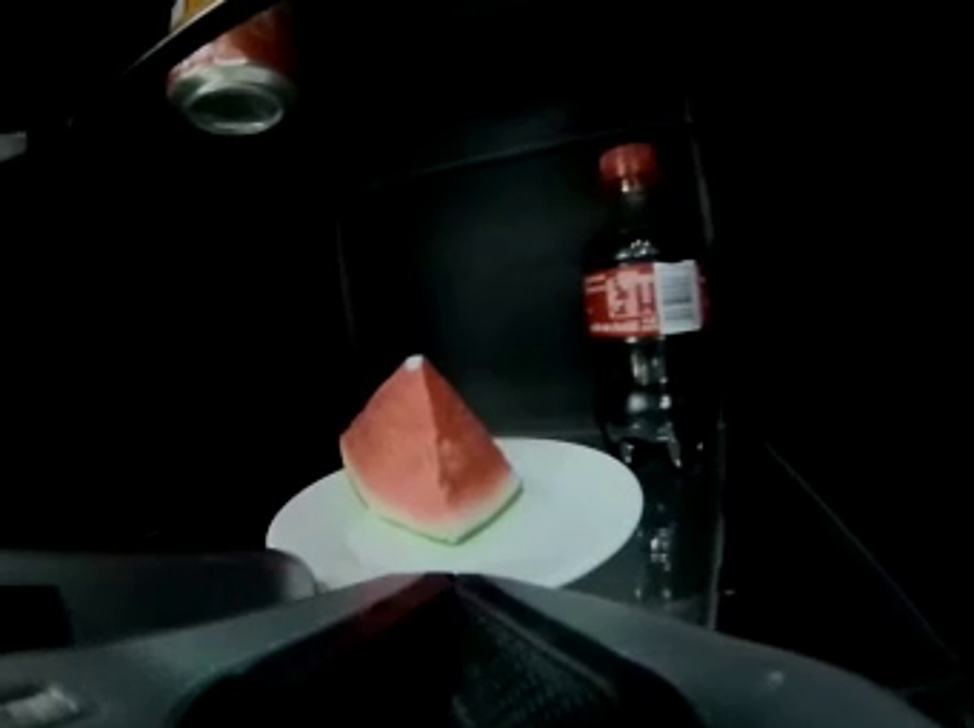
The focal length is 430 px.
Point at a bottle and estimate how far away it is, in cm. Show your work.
Pixel: (644, 286)
Edges: (586, 312), (703, 301)
Span in pixels = √((703 - 586)² + (312 - 301)²) = 118 px
True span ≈ 5.1 cm
Distance = focal length × true span / span in pixels = 430 × 5.1 / 118 = 18.6 cm
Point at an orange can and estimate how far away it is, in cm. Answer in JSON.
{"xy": [232, 87], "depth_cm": 15.4}
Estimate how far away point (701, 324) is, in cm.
17.1
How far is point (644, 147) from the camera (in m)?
0.181
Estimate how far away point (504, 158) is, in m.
0.291
